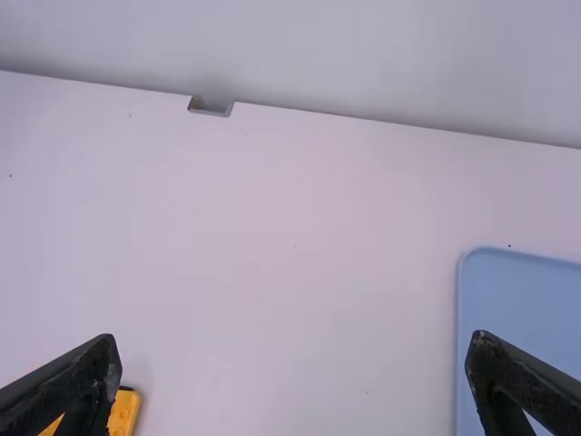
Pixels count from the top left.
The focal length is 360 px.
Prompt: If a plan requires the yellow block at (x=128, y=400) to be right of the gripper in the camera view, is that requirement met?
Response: no

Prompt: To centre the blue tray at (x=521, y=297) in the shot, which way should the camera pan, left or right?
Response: right

